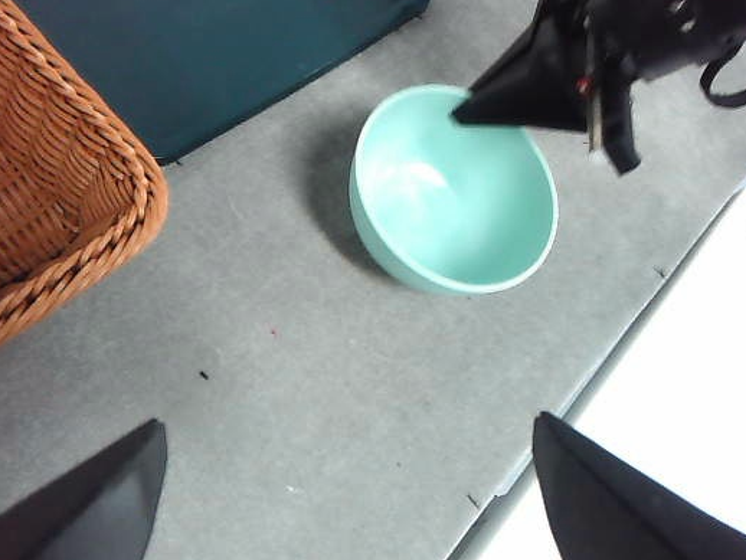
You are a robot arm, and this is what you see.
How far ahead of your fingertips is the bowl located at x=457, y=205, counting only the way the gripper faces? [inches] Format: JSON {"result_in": 12}
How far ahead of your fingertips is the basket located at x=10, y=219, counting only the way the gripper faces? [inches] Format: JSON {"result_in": 8}
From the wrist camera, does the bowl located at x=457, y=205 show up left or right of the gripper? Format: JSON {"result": "right"}
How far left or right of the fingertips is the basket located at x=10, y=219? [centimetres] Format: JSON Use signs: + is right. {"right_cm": -17}
